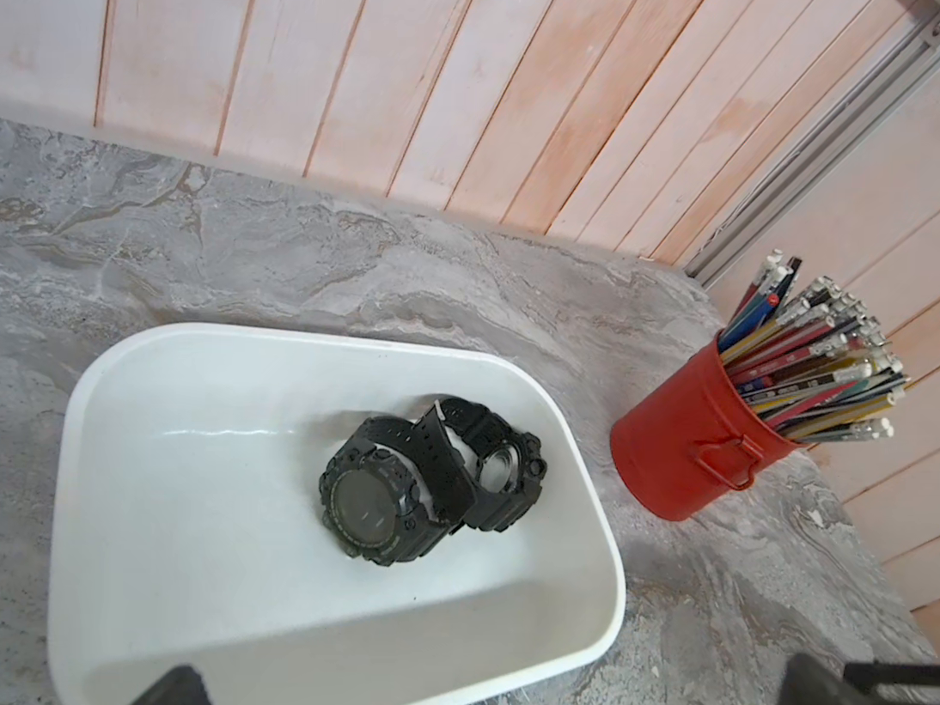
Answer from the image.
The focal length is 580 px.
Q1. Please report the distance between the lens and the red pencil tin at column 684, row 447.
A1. Approx. 402 millimeters.

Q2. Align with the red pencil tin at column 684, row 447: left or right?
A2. Right.

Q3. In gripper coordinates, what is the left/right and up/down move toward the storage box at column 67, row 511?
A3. Left: 136 millimeters, down: 36 millimeters.

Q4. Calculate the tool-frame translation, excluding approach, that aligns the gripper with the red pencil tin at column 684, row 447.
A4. Right: 133 millimeters, down: 146 millimeters.

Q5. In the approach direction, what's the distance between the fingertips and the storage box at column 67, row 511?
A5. Approx. 81 millimeters.

